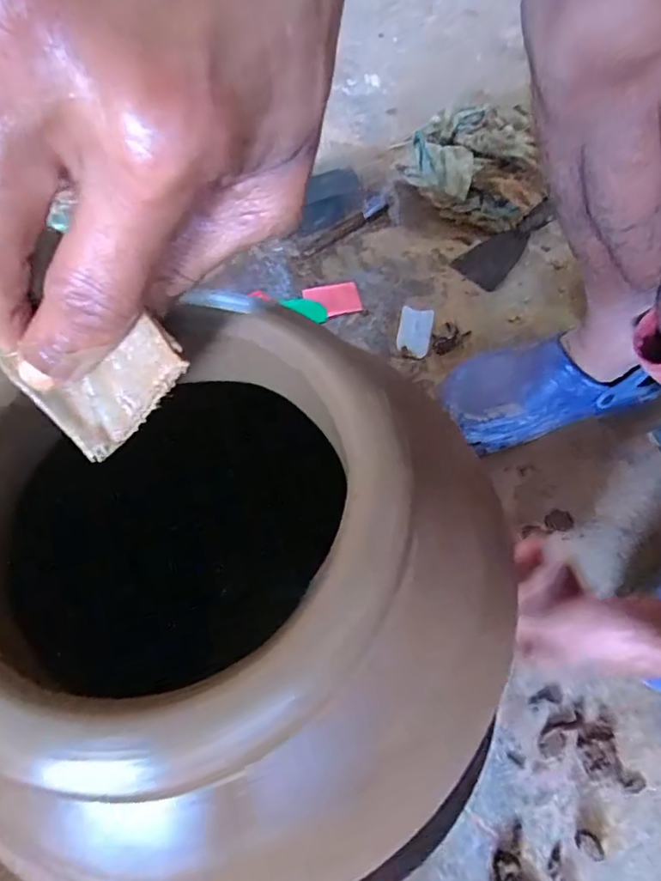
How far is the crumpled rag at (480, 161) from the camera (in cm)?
77.9
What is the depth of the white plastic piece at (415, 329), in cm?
67.9
